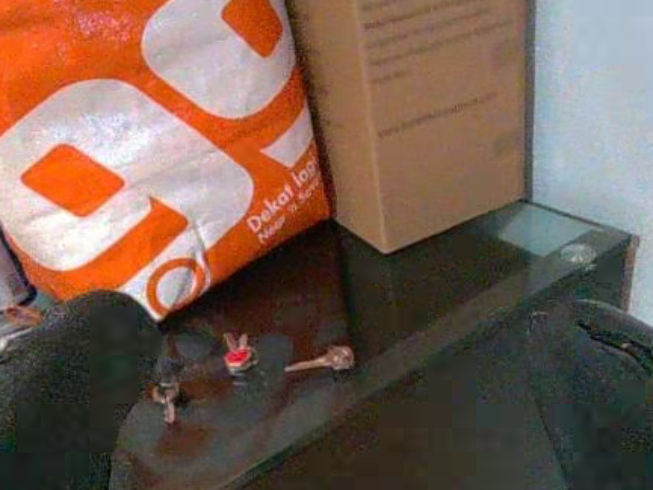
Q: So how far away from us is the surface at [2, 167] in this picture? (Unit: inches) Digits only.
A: 18.1
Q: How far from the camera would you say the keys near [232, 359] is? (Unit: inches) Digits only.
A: 19.1
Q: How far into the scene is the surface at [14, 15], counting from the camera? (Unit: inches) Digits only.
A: 16.6
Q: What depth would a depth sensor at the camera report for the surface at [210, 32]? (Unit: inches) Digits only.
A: 19.1
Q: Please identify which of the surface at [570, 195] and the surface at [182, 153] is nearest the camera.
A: surface at [182, 153]
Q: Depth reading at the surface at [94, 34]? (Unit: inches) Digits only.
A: 17.4
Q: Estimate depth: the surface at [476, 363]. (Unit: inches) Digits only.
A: 19.5
